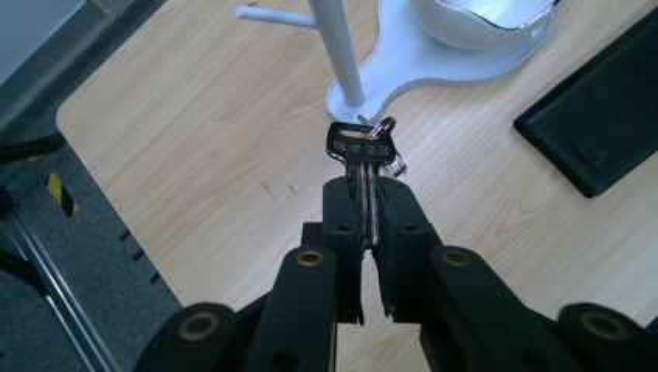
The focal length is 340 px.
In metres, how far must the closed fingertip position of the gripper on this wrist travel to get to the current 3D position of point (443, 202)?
0.228

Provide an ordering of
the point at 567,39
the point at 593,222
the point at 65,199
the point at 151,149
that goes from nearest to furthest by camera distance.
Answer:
the point at 593,222
the point at 567,39
the point at 151,149
the point at 65,199

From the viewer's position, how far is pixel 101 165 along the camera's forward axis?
0.400 meters

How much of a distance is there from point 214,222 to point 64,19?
50.93 inches

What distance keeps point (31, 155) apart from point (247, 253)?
1192 millimetres

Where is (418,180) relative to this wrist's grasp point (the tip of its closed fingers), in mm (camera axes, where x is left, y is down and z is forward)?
(-76, -13, 213)

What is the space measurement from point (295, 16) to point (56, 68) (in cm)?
144.9

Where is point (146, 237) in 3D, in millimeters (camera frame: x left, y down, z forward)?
(202, 57, 371)

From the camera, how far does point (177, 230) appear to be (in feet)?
1.200

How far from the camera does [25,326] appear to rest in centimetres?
108.5

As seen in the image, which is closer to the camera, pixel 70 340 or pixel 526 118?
pixel 526 118

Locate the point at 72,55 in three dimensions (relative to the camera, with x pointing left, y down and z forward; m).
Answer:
(0.949, -0.485, 1.232)

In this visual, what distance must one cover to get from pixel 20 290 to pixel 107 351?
39.7 centimetres

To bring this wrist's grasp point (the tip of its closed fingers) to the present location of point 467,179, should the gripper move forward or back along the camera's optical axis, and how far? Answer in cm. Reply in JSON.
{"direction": "forward", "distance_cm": 20.5}

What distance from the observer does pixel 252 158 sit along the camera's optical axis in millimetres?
365

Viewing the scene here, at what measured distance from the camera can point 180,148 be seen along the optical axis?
384 mm

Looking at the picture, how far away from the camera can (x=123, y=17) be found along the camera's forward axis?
121.6 cm

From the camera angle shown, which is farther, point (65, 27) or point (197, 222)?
point (65, 27)

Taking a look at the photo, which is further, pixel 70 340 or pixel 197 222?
pixel 70 340

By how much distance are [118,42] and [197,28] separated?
1045 mm

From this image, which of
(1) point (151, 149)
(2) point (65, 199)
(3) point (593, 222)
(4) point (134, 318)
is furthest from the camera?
(2) point (65, 199)

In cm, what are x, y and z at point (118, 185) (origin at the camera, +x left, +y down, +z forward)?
(24.6, -0.1, 39.0)

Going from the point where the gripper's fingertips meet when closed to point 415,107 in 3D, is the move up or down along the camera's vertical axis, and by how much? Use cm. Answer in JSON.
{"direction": "up", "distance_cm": 8.7}

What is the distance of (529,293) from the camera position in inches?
11.44

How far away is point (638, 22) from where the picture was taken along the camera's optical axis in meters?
0.301

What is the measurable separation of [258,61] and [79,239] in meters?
1.081

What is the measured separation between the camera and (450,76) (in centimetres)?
32.6
